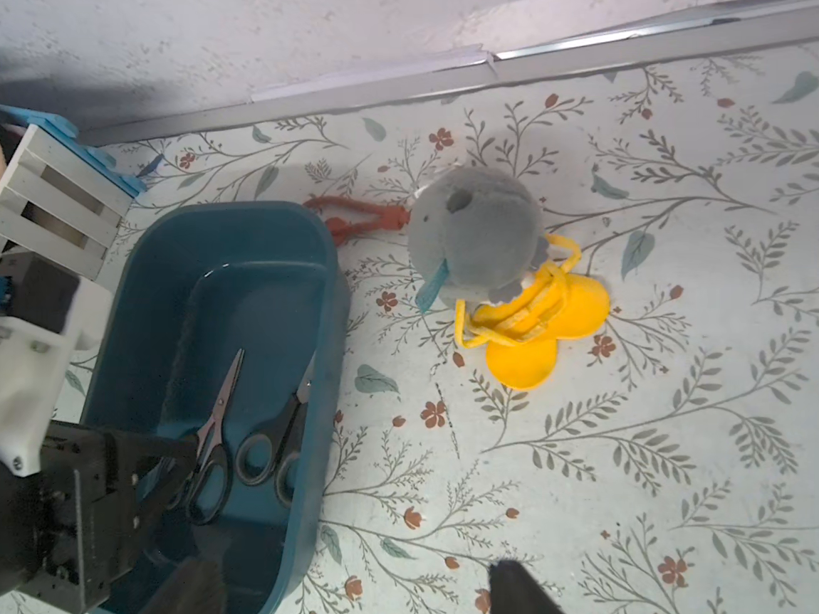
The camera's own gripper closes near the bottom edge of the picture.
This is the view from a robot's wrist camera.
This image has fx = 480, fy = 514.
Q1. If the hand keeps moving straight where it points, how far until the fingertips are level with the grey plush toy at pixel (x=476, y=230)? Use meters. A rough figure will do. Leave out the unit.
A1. 0.19

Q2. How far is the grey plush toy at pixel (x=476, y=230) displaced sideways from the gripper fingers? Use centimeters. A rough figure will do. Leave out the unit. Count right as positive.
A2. +7

